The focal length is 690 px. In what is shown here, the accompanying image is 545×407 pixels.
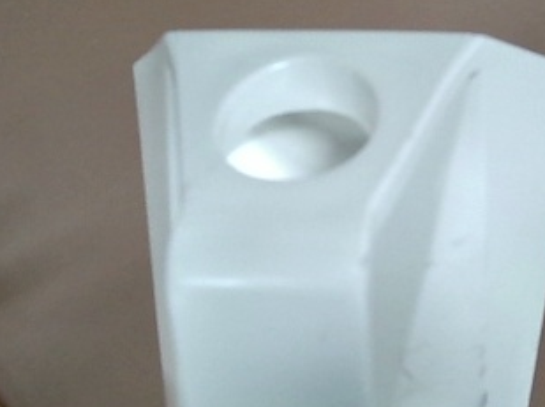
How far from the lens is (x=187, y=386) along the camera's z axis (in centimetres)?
10.7

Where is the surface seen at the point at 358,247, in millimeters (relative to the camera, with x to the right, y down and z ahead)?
(13, 6, 98)

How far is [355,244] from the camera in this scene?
9.8 cm

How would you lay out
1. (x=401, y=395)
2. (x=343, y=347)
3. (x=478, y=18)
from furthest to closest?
(x=478, y=18)
(x=401, y=395)
(x=343, y=347)

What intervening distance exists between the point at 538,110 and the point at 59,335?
460mm

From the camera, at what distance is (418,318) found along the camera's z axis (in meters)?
0.122

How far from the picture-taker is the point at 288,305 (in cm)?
9.9

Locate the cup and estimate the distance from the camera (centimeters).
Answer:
[353,340], 10.1 centimeters

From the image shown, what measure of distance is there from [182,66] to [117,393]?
44.5 centimetres

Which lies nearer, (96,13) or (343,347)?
(343,347)

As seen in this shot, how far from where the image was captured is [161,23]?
1.632 feet

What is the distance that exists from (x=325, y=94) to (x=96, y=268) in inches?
16.74

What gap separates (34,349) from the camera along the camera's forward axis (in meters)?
0.523

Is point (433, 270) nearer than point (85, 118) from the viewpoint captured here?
Yes

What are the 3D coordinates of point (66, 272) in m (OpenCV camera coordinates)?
(-0.144, 0.050, 0.517)

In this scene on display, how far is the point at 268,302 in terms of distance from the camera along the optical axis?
0.323ft

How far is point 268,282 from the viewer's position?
9.7 cm

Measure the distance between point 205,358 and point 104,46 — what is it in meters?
0.431
